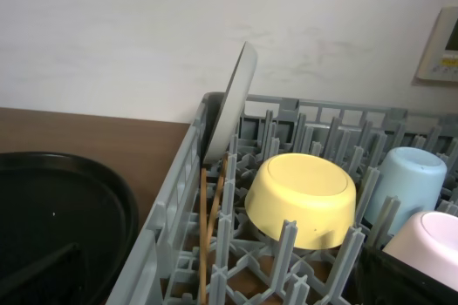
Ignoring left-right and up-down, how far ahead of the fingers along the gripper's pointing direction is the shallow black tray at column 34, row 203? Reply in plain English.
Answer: Moving straight along its axis, the tool tip reaches the level of the shallow black tray at column 34, row 203 after 235 mm.
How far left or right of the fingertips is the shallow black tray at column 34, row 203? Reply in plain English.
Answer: The lateral move that lines the hand up with the shallow black tray at column 34, row 203 is 246 mm to the left.
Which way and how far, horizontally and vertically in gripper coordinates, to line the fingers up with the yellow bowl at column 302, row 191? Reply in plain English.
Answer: To center the yellow bowl at column 302, row 191 on the tool axis, the gripper moves 75 mm to the right and 69 mm down.
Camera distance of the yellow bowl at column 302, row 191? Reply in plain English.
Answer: The yellow bowl at column 302, row 191 appears at a camera distance of 264 mm.
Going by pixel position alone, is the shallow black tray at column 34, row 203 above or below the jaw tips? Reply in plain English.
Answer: In the 2D image, the shallow black tray at column 34, row 203 is above the jaw tips.
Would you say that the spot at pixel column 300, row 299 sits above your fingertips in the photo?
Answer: No.
